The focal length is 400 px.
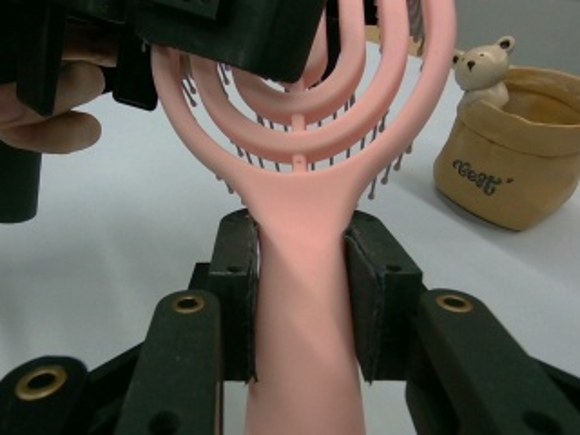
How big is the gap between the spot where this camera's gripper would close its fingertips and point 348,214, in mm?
22

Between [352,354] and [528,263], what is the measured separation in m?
0.202

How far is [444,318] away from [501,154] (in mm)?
201

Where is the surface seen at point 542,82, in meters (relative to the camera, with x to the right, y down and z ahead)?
(0.160, -0.086, 0.261)

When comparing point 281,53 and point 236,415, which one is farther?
point 236,415

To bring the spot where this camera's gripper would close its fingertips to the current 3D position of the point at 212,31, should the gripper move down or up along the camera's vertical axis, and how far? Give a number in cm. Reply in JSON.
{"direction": "up", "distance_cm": 4.6}

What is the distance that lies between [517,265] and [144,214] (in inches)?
10.15

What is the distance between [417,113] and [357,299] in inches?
1.82

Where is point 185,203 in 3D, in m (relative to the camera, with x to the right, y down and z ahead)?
(-0.083, -0.011, 0.308)

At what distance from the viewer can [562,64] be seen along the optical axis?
1.302m

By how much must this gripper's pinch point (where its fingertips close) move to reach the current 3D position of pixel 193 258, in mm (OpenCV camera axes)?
(-67, 21, 151)

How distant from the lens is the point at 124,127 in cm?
41.0

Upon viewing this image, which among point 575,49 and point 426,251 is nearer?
point 426,251

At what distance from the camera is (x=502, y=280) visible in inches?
9.29

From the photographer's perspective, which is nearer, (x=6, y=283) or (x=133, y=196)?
(x=6, y=283)

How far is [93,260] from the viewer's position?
0.878 ft

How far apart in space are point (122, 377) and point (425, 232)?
236 millimetres

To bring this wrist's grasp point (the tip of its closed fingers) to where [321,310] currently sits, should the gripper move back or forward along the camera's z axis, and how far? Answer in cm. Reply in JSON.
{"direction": "back", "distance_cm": 2.6}

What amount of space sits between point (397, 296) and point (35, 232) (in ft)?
1.012

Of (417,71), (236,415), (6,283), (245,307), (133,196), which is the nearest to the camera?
(245,307)

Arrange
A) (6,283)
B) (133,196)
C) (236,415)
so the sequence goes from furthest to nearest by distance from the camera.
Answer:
(133,196) → (6,283) → (236,415)

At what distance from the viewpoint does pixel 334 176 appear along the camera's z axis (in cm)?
9.7

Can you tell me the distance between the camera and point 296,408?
8.0 centimetres

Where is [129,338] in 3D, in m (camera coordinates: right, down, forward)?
(-0.092, 0.069, 0.220)

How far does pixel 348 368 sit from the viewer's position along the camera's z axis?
8.5cm

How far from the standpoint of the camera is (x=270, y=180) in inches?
3.78

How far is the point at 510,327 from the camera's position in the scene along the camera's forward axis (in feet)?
0.701
